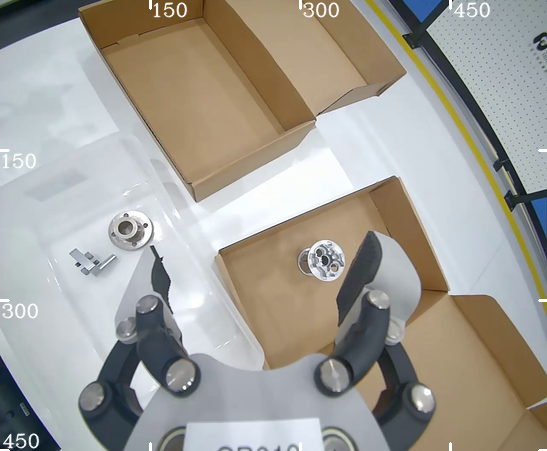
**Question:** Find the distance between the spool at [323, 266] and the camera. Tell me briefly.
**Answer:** From the viewpoint of this photo, the spool at [323, 266] is 28.3 cm away.

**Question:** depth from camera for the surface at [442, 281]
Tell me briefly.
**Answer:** The camera sees the surface at [442, 281] at a depth of 32.4 cm.

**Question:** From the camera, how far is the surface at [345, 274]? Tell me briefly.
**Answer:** The range from the camera to the surface at [345, 274] is 35.1 cm.

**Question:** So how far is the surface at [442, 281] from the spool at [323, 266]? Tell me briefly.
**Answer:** The surface at [442, 281] and the spool at [323, 266] sit about 21.9 cm from each other.

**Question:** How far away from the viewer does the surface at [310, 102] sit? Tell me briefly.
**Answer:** The camera is separated from the surface at [310, 102] by 31.5 cm.

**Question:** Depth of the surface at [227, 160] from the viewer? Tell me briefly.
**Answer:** The estimated depth of the surface at [227, 160] from the camera is 33.5 cm.

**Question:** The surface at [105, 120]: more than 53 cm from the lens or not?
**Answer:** nope

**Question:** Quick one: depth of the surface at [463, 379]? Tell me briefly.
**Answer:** The camera sees the surface at [463, 379] at a depth of 27.2 cm.

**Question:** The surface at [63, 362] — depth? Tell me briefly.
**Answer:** Measured from the camera, the surface at [63, 362] is 24.7 cm away.

